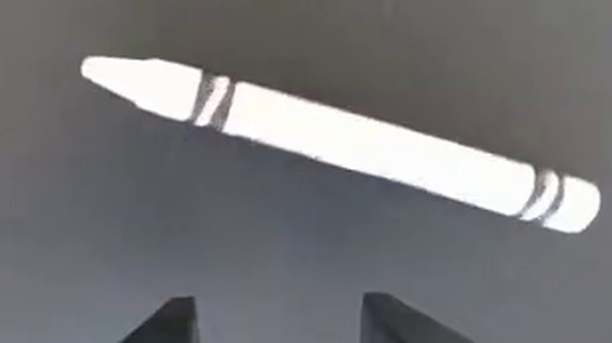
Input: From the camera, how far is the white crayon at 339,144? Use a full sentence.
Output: The scene depth at the white crayon at 339,144 is 4.5 inches.
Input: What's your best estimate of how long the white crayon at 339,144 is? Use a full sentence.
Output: Taking its longest dimension, the white crayon at 339,144 measures about 3.9 inches.
